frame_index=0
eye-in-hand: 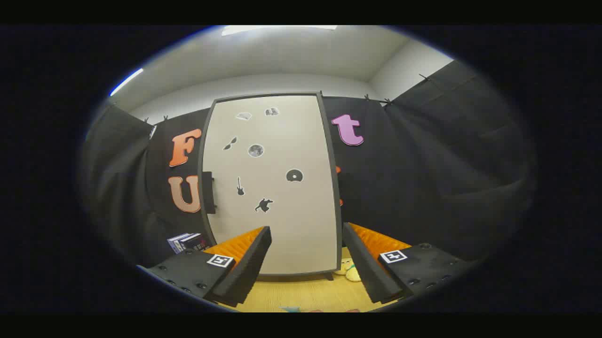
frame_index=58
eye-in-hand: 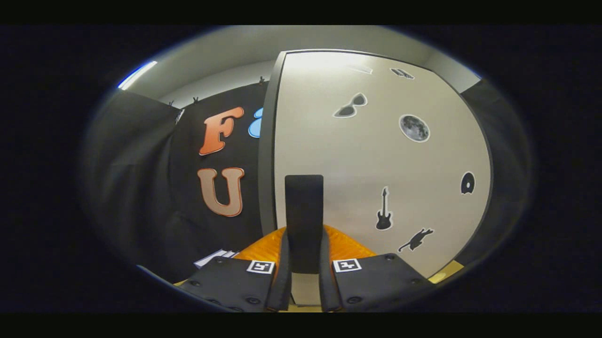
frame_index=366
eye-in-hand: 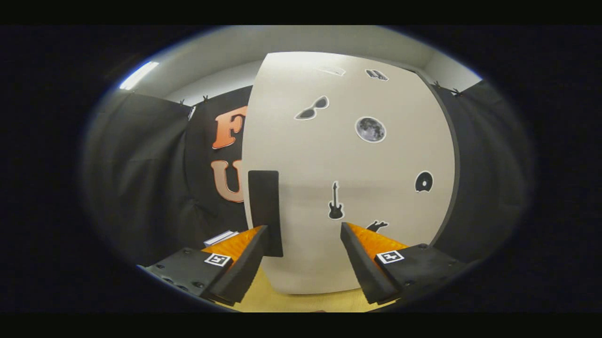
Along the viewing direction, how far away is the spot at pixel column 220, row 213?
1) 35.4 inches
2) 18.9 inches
1) 35.4 inches
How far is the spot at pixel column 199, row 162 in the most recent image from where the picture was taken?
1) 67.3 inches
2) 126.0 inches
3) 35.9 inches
3) 35.9 inches
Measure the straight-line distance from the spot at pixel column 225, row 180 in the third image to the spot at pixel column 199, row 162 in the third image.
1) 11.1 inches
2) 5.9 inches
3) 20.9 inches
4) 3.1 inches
1) 11.1 inches
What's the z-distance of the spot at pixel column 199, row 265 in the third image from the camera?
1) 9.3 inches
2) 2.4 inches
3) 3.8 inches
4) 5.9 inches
2) 2.4 inches
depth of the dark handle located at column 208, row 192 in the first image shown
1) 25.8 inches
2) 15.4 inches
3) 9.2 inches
2) 15.4 inches
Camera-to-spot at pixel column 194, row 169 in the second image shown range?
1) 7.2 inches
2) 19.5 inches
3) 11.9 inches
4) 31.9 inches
4) 31.9 inches
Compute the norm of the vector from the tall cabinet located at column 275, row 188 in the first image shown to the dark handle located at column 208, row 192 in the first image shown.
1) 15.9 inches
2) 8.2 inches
2) 8.2 inches
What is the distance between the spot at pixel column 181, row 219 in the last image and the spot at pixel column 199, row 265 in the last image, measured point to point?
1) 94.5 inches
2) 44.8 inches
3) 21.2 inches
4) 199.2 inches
2) 44.8 inches
